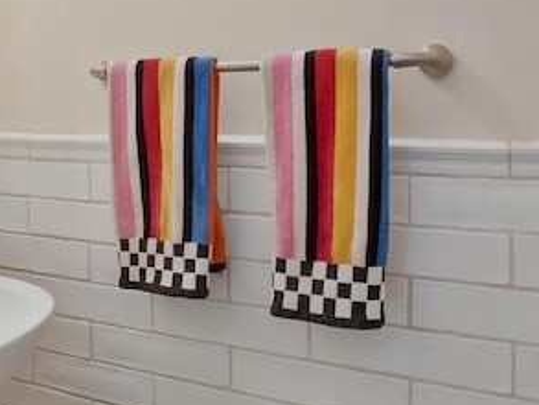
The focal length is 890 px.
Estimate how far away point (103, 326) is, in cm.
139.3
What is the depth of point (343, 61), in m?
1.10
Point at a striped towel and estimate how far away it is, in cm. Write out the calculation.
Pixel: (330, 183)
Endpoints: (326, 50), (337, 326)
Size in the image = sqrt((337 - 326)^2 + (326 - 50)^2) = 276 px
Real size ≈ 34.4 cm
Depth = focal length * real size / size in the image = 890 * 34.4 / 276 = 110.9 cm
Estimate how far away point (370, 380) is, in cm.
117.1
